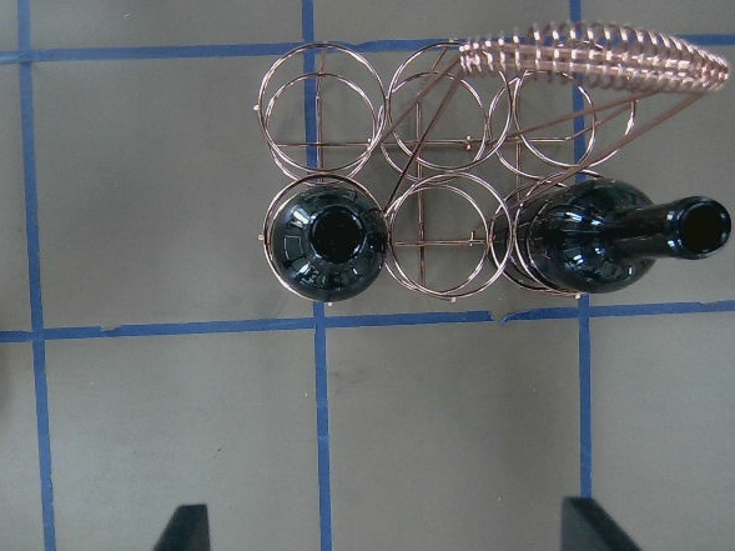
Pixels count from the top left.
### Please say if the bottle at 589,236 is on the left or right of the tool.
Right

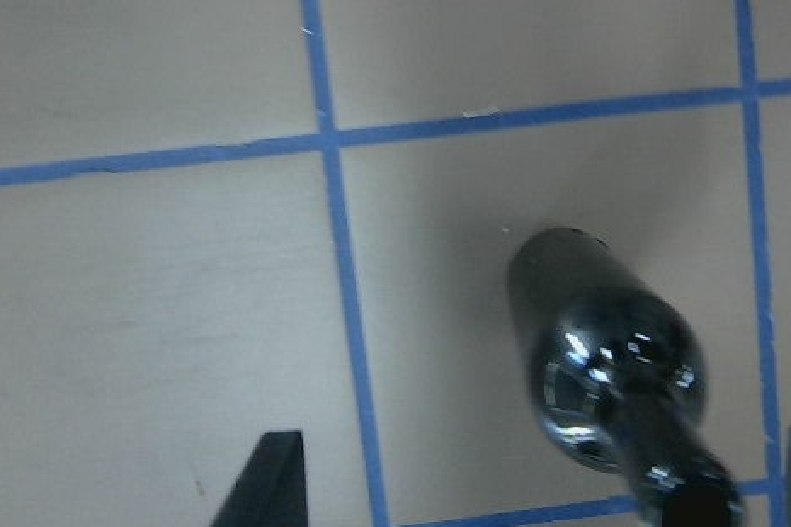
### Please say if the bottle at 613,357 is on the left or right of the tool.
Right

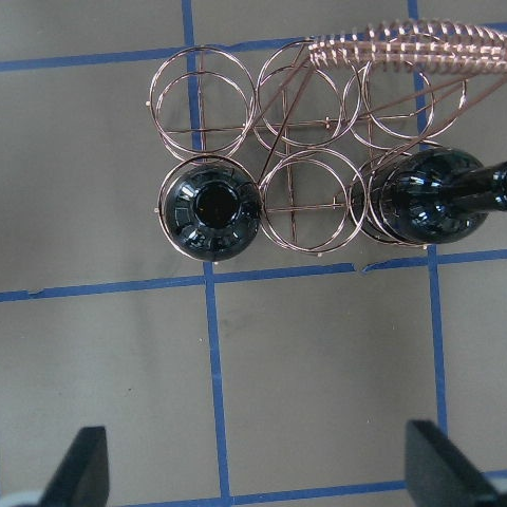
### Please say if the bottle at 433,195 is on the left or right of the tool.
Right

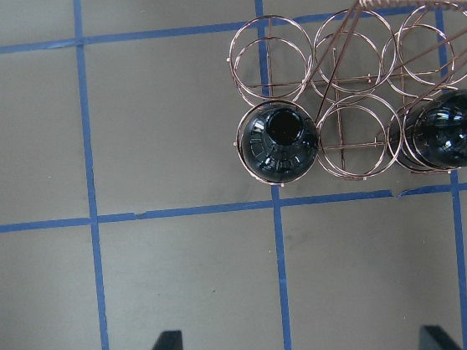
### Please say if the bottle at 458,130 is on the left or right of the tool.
Right

